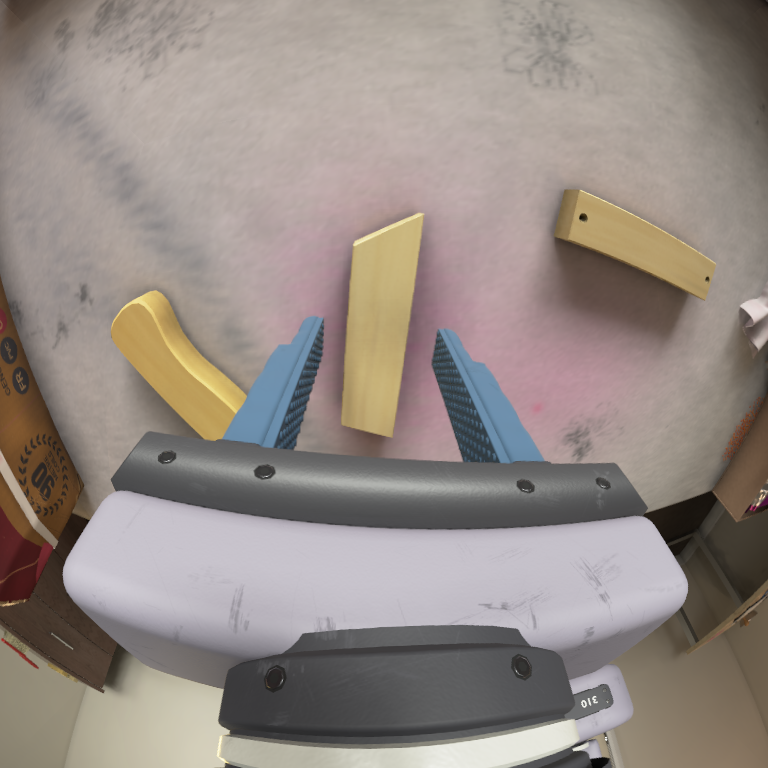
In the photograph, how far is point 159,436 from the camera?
75mm

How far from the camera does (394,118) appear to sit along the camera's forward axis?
170mm

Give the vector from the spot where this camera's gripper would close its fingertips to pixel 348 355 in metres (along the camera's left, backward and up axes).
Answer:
(0.019, -0.010, -0.007)

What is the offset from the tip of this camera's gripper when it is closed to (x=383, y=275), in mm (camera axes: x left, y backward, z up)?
(-2, 13, 36)

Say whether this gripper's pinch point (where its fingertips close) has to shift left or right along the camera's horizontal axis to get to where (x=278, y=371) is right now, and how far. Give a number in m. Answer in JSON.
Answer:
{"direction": "left", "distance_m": 0.038}

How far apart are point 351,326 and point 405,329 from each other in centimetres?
3.2

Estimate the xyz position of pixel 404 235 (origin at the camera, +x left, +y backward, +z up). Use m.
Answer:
(-0.011, -0.183, 0.082)

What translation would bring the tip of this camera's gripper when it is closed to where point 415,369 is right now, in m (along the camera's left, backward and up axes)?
(-0.025, -0.044, -0.015)

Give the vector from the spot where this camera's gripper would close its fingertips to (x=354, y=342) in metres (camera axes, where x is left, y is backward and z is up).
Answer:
(0.015, -0.006, 0.000)

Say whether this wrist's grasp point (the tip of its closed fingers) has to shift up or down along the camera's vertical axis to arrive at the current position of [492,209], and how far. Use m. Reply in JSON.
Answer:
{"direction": "up", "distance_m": 0.085}

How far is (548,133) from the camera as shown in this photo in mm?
171

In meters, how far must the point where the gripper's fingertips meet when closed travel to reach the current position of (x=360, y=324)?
0.015

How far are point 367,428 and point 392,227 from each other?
0.436ft

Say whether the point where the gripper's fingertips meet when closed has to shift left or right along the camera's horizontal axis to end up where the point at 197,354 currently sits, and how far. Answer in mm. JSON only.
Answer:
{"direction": "left", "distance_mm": 132}

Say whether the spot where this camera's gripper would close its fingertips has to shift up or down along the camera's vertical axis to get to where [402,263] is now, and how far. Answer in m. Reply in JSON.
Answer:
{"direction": "up", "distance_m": 0.043}

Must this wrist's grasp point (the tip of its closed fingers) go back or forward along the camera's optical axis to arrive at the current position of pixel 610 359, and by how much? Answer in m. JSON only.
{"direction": "forward", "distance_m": 0.044}

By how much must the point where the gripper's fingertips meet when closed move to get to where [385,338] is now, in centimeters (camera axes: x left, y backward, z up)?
(-0.4, -0.6, 0.2)

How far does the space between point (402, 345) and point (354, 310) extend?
0.119ft

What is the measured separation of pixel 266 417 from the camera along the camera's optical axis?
0.346ft

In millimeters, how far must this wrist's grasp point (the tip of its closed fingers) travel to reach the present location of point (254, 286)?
92
